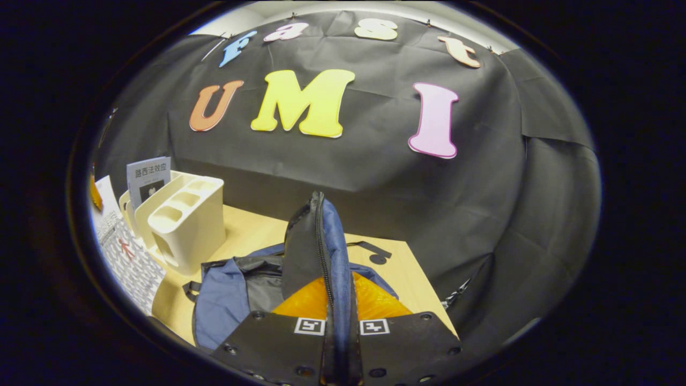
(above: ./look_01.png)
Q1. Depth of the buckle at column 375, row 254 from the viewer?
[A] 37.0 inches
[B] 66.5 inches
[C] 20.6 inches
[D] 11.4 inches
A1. [C] 20.6 inches

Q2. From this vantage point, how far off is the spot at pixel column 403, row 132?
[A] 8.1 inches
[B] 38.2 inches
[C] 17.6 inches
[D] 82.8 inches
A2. [C] 17.6 inches

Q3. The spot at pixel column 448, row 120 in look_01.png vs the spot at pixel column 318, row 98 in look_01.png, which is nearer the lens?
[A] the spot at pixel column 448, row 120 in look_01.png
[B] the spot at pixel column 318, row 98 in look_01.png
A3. [A] the spot at pixel column 448, row 120 in look_01.png

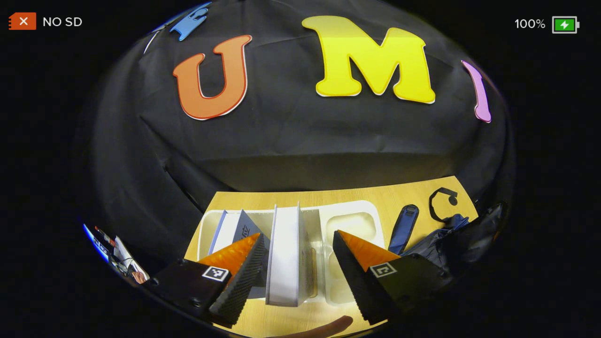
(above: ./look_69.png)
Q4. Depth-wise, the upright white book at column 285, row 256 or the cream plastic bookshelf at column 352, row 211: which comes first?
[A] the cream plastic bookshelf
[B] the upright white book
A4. [B] the upright white book

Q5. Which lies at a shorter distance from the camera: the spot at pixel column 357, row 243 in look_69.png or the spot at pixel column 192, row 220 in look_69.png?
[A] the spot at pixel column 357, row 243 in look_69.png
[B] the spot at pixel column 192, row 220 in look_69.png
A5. [A] the spot at pixel column 357, row 243 in look_69.png

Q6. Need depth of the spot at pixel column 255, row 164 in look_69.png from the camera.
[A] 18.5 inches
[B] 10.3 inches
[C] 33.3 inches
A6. [A] 18.5 inches

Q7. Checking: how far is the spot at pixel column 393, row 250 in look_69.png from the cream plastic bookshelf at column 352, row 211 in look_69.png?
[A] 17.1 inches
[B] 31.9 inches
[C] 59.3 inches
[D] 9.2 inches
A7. [D] 9.2 inches

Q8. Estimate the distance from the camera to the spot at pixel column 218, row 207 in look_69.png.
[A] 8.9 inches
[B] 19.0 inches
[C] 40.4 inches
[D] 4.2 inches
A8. [B] 19.0 inches

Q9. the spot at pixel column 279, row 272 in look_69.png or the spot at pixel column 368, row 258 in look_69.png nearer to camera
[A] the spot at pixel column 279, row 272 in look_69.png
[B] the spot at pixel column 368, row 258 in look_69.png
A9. [B] the spot at pixel column 368, row 258 in look_69.png

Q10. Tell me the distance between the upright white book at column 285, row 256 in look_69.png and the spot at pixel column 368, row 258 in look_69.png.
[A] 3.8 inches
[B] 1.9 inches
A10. [A] 3.8 inches

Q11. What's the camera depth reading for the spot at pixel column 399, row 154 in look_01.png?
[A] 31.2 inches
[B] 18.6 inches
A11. [B] 18.6 inches

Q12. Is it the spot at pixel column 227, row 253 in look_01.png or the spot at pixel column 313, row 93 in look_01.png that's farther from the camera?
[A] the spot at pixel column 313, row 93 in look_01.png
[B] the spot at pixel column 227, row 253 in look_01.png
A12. [A] the spot at pixel column 313, row 93 in look_01.png

